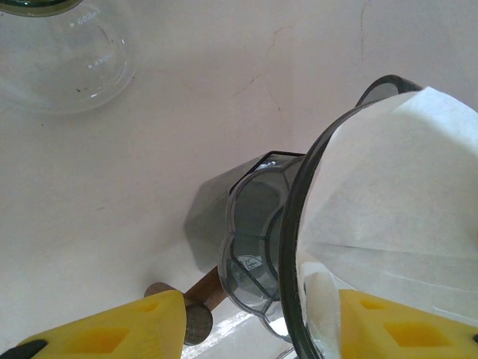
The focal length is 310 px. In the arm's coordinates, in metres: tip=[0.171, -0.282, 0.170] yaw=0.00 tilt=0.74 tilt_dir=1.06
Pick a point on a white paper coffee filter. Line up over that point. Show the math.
White paper coffee filter: at (411, 183)
Where the gripper would land: (258, 305)
Gap right in the picture ≈ 0.069 m
Gap up in the picture ≈ 0.042 m
Picture right, in the arm's axes = (cos(yaw), sin(yaw)) = (cos(0.00), sin(0.00)) = (1.000, 0.000)
Picture up, in the arm's axes = (-sin(yaw), cos(yaw)) = (0.000, 1.000)
Move = gap right · picture right + gap up · picture up = 0.069 · (1.000, 0.000) + 0.042 · (0.000, 1.000) = (0.069, 0.042) m
Target = tip + move = (0.171, -0.282) + (0.069, 0.042) = (0.240, -0.240) m
Distance to move = √(0.069² + 0.042²) = 0.081 m
Lined up before the move (within 0.02 m)? 0.081 ≥ 0.02, so no
